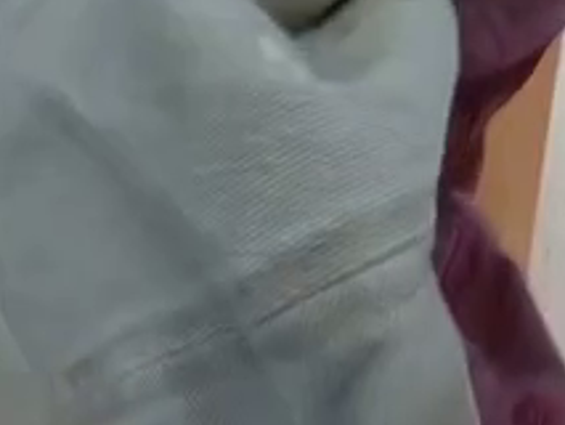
The camera depth at point <367, 349> is 11.8 centimeters.
The camera depth at the maroon hat at <507, 370> is 14.9 centimeters.
The camera depth at point <362, 343> is 11.8 centimeters.
The camera depth at point <171, 192> is 12.3 centimeters.
The camera depth at point <425, 75> is 13.8 centimeters.
The camera depth at point <452, 367> is 12.0 centimeters.
In camera coordinates, point <343, 123> has a depth of 12.4 centimeters.
